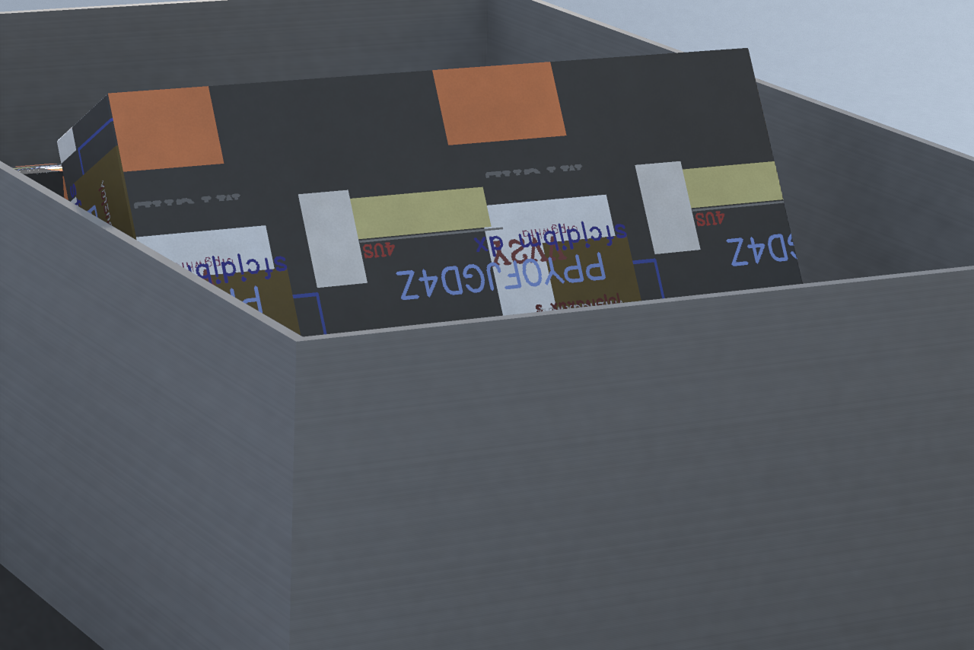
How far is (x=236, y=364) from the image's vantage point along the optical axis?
1.355 metres

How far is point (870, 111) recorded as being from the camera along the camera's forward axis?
5590 millimetres

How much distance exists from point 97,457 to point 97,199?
11.8 centimetres

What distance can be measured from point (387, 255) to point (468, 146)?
64 millimetres

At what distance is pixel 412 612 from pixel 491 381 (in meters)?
0.088

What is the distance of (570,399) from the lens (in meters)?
1.368

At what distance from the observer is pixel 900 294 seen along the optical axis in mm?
1427

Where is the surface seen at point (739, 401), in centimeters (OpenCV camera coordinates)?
(9.3, 2.8, 140.4)

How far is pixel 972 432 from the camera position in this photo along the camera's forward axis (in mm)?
1460

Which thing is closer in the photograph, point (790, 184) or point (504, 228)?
point (504, 228)

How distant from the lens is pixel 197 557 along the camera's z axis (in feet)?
4.604

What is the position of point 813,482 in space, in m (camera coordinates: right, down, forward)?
(0.123, 0.060, 1.430)

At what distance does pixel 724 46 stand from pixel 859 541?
15.166 feet

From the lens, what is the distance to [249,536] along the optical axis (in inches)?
53.54

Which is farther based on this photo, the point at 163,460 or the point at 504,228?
the point at 504,228

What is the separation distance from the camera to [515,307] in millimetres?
1576

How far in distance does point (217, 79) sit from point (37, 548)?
44.4 cm

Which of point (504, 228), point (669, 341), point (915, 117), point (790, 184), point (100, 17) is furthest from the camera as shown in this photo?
point (915, 117)

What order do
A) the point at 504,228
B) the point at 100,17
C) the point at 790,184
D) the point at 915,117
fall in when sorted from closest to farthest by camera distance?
1. the point at 504,228
2. the point at 790,184
3. the point at 100,17
4. the point at 915,117

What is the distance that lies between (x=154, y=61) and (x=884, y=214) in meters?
0.421

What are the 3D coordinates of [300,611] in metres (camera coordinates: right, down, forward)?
(-0.066, 0.101, 1.337)

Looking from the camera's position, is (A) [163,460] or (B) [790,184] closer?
(A) [163,460]

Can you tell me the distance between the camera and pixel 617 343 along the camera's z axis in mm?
1372
